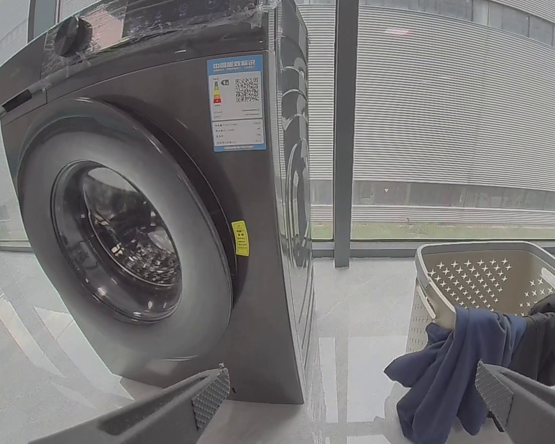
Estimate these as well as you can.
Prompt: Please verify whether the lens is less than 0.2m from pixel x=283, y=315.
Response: No

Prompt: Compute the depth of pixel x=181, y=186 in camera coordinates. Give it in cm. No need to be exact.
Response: 31cm

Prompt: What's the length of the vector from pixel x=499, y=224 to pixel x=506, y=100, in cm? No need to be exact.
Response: 63cm

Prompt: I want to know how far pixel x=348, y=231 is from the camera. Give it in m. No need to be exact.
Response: 1.04m

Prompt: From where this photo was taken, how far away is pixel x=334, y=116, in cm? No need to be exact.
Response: 88cm

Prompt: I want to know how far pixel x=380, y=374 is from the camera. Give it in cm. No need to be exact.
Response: 61cm

